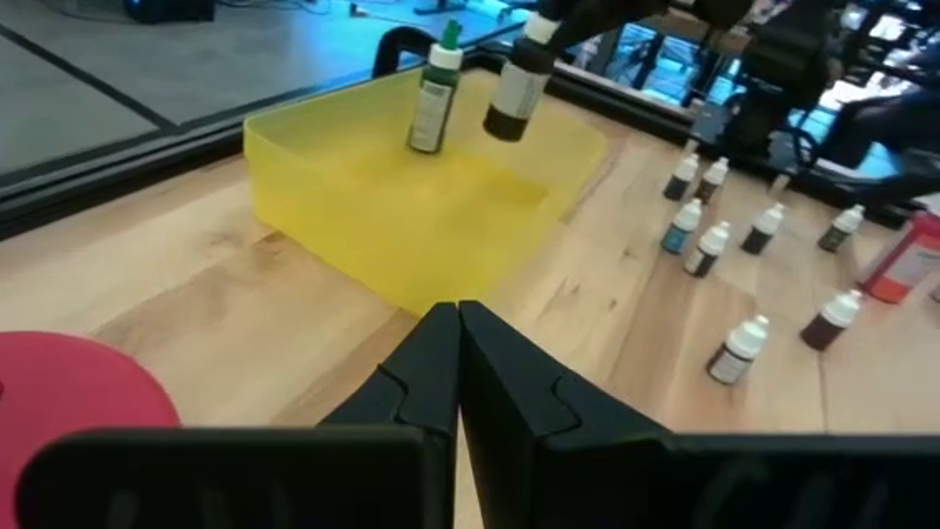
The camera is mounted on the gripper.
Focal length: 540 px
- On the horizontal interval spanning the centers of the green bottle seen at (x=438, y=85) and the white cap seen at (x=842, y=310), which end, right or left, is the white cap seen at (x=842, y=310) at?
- Right
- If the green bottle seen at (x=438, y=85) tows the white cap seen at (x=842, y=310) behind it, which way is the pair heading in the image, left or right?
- Left
